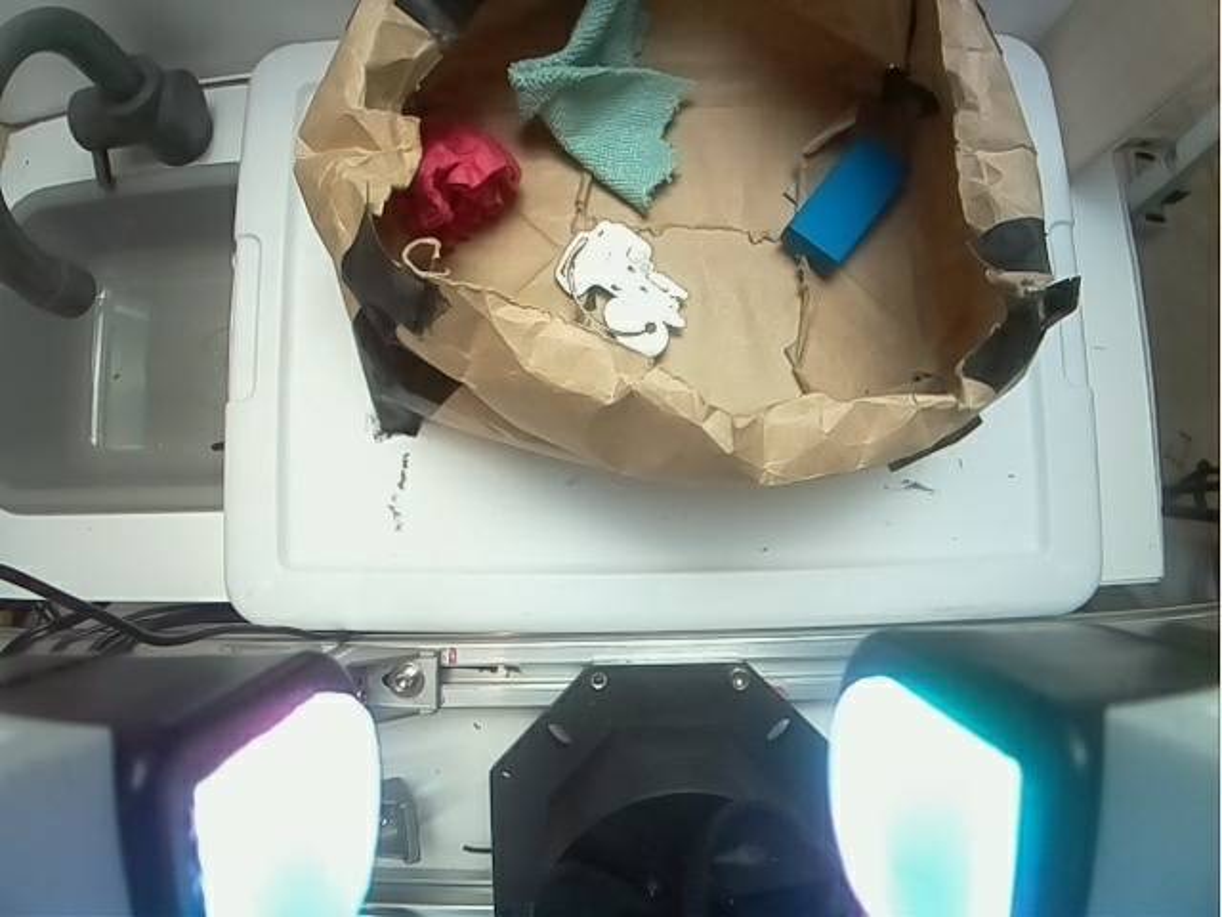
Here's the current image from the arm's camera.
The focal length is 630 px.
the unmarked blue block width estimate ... 3 centimeters
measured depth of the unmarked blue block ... 28 centimeters
